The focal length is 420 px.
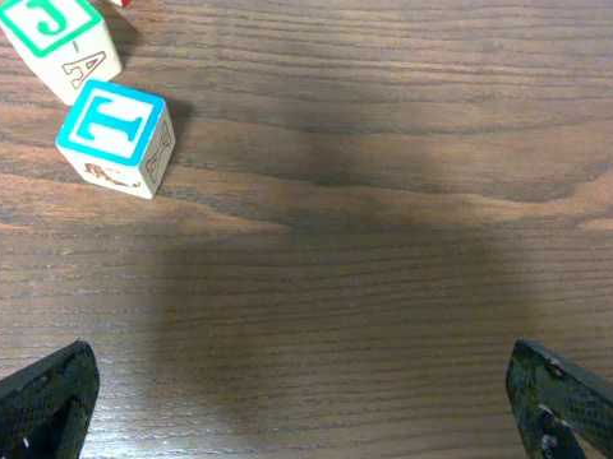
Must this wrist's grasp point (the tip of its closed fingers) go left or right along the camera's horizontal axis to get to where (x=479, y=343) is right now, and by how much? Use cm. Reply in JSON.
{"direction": "right", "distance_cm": 7.5}

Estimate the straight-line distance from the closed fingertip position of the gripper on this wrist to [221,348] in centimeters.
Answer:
7.1

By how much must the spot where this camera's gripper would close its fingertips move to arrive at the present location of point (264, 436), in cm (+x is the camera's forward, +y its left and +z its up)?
(5.7, 1.2, -4.2)

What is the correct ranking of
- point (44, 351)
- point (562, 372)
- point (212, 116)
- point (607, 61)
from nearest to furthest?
point (562, 372) < point (44, 351) < point (212, 116) < point (607, 61)

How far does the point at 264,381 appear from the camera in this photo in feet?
0.52

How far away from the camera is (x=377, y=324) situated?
170 millimetres

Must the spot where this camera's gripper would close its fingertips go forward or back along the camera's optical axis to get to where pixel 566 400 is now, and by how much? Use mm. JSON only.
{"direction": "back", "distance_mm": 17}

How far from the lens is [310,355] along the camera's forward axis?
0.534 feet

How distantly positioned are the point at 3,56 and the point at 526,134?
253 millimetres

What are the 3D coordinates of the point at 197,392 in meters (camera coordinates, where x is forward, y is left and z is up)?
(0.153, 0.041, -0.061)

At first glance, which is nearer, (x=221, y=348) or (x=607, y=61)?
(x=221, y=348)

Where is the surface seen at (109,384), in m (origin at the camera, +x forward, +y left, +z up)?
(0.149, 0.072, -0.057)

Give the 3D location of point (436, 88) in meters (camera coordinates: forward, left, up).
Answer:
(0.212, -0.066, 0.072)

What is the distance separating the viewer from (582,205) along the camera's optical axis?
20.2 centimetres

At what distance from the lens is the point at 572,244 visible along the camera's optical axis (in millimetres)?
195

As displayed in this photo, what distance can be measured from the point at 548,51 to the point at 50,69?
9.79 inches

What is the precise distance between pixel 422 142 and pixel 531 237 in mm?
67

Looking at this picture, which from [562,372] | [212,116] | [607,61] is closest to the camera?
[562,372]

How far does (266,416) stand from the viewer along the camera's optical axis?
0.15m

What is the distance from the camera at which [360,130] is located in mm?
198

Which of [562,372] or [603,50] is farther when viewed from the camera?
[603,50]

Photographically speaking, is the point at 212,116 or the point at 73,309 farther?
the point at 212,116

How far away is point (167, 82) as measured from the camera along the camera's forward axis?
191mm

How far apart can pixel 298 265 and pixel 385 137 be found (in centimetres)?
7.6

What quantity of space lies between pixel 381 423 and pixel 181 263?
0.10 meters

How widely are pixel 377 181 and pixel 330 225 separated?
0.03 m

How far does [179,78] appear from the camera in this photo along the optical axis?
192 mm
